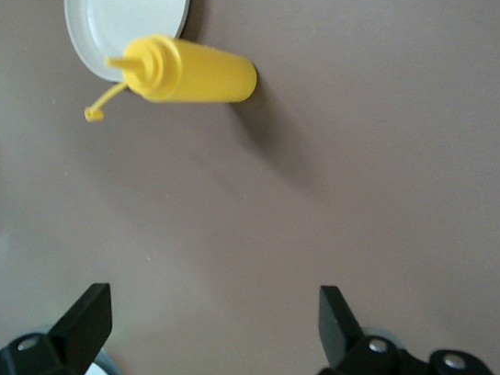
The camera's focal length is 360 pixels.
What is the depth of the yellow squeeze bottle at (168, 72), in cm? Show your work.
Real size ≈ 4.7 cm
Edges: (163, 35), (172, 102)
Size in pixels = √((172 - 163)² + (102 - 35)²) = 68 px
Distance = focal length · real size / size in pixels = 360 · 4.7 / 68 = 24.9 cm
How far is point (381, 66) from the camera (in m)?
0.311
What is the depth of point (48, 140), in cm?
54.6
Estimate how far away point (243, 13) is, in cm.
36.6
